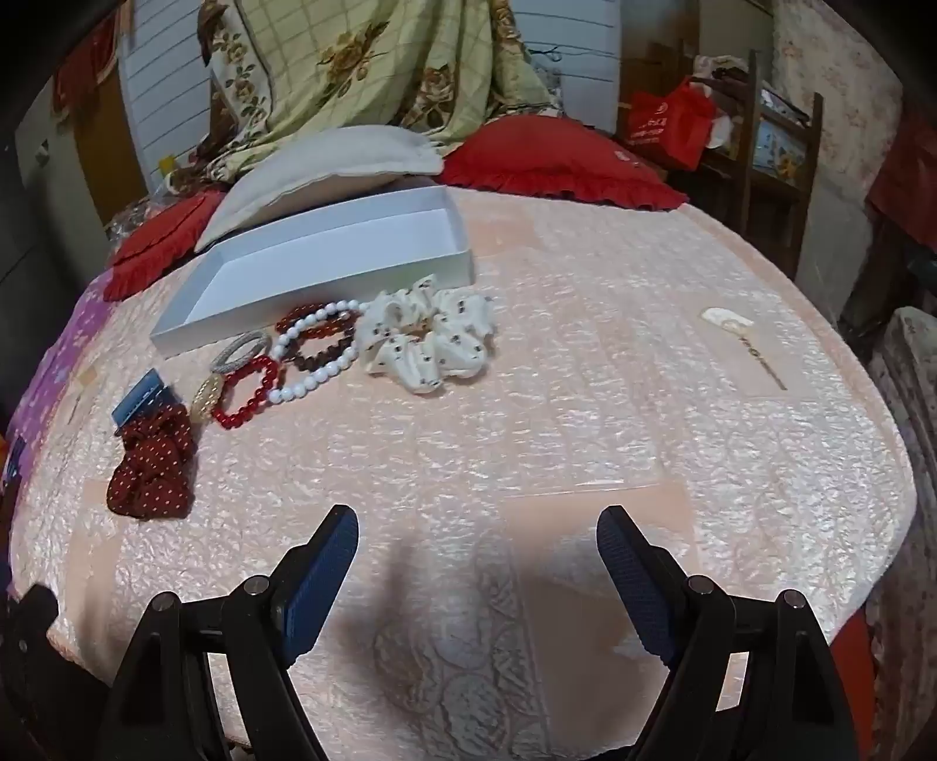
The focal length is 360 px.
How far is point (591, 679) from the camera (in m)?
0.121
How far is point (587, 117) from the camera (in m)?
0.901
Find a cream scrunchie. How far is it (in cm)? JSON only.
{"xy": [457, 315], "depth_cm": 22.0}
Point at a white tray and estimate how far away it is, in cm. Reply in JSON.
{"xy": [366, 247], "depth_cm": 35.6}
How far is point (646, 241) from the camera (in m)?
0.355
